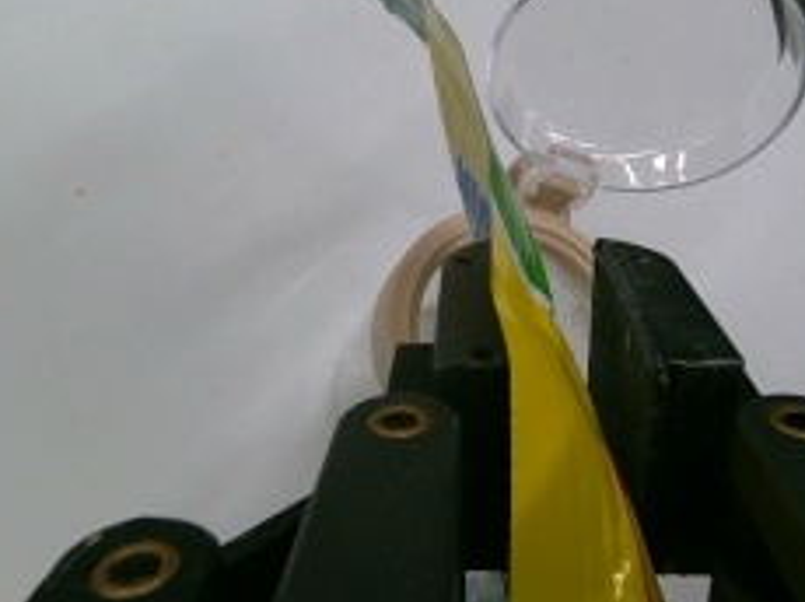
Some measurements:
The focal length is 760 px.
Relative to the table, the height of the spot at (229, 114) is 0 cm.
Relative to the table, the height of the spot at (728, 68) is 15 cm.
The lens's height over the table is 28 cm.
